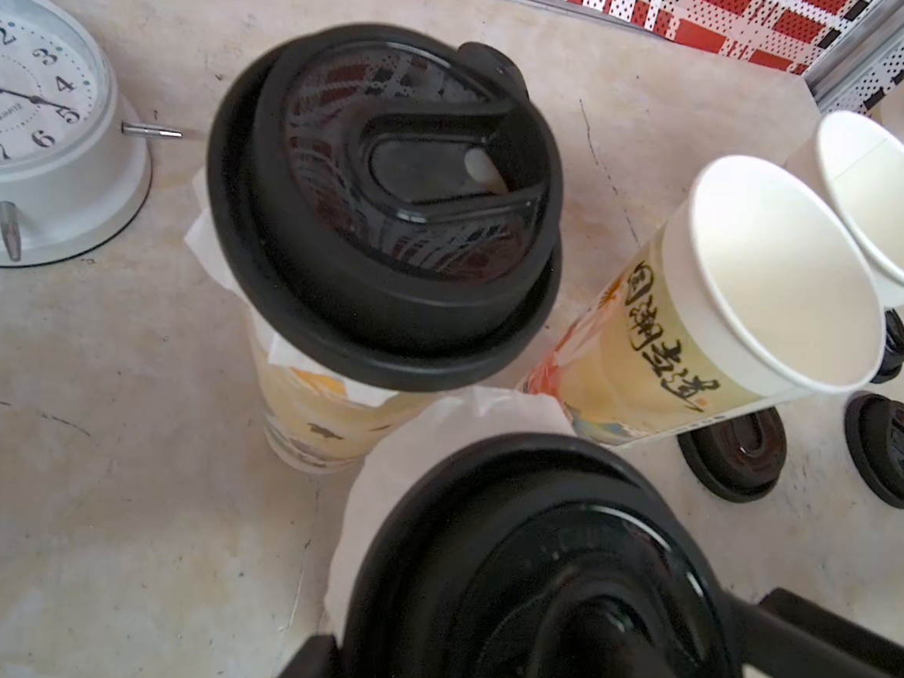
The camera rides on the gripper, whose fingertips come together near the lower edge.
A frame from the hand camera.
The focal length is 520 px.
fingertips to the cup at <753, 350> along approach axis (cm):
8.2
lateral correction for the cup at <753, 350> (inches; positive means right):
3.4
